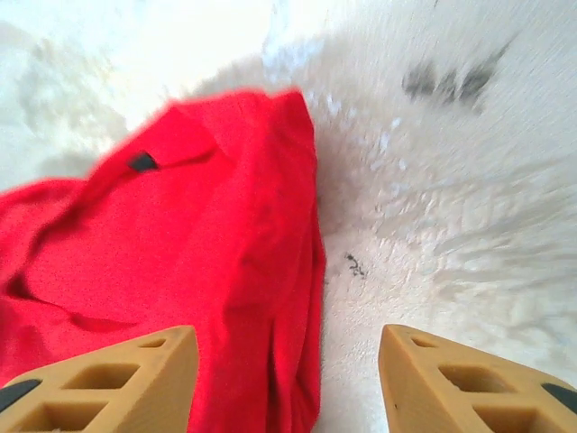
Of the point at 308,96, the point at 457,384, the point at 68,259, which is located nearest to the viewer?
the point at 457,384

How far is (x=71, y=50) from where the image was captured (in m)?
0.27

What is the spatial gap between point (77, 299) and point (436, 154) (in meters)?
0.19

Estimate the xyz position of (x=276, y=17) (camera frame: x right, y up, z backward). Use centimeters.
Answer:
(-0.5, 9.1, -16.4)

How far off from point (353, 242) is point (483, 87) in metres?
0.07

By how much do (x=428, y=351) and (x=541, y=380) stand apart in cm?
1.9

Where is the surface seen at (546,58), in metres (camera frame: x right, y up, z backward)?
(0.080, 0.048, -0.108)

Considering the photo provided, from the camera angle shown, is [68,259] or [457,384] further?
[68,259]

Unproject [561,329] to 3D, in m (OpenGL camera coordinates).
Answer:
(0.081, -0.034, -0.104)

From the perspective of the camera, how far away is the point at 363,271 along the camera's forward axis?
0.449ft

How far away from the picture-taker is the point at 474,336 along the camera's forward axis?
0.12 metres

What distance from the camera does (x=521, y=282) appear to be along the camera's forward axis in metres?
0.11

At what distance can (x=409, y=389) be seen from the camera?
0.233 ft

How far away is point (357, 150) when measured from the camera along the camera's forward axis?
140 mm

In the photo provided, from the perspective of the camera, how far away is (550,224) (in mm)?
106

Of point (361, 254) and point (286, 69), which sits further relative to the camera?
point (286, 69)

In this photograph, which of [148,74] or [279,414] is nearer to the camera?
[279,414]

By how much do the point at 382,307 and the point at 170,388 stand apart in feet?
0.28

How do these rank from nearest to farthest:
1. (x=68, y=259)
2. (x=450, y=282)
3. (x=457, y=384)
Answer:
1. (x=457, y=384)
2. (x=450, y=282)
3. (x=68, y=259)

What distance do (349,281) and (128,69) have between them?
0.20 metres

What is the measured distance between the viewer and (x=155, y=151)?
0.562 ft

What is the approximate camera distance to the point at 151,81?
0.21 m

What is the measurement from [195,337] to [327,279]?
68 mm
